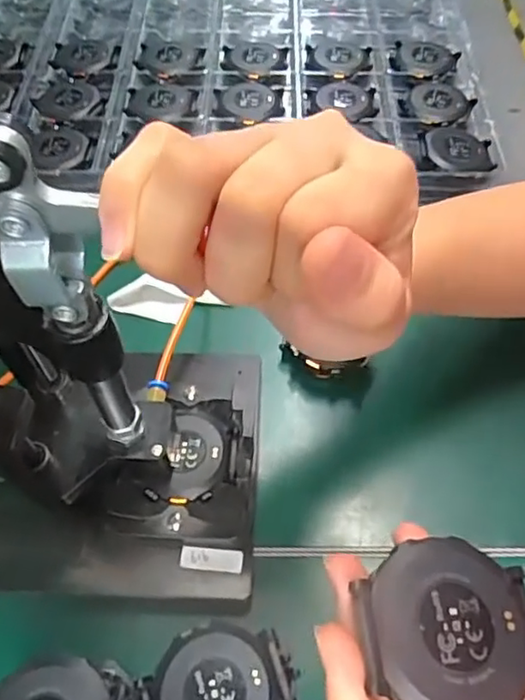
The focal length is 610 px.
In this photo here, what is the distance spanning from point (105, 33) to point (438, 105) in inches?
11.54

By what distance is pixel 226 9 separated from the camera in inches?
21.48

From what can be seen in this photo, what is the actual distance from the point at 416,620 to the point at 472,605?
1.8cm

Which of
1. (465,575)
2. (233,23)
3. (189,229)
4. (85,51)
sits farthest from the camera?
(233,23)

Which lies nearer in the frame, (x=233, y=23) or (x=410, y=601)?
(x=410, y=601)

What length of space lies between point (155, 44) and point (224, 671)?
474 mm

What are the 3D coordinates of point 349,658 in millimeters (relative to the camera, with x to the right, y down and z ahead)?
(23, 82, 167)

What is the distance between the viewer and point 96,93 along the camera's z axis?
46.6 centimetres

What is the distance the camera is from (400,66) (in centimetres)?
48.4

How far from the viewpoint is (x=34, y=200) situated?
0.538 ft

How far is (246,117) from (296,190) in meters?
0.329

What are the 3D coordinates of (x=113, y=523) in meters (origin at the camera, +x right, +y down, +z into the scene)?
(-0.073, 0.084, 0.304)

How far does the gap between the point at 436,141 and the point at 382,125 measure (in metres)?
0.044

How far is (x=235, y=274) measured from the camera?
16.1cm

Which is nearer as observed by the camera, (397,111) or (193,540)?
(193,540)

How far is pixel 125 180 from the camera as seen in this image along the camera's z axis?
0.515ft

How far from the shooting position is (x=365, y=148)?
6.78 inches

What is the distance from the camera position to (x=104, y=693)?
226 mm

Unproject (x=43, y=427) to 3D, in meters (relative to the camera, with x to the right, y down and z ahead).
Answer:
(-0.105, 0.037, 0.297)

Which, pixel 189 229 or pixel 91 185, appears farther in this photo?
pixel 91 185

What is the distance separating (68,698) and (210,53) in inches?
18.85

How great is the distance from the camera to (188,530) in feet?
0.997

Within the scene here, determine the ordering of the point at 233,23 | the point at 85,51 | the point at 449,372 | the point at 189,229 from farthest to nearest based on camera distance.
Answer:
the point at 233,23, the point at 85,51, the point at 449,372, the point at 189,229
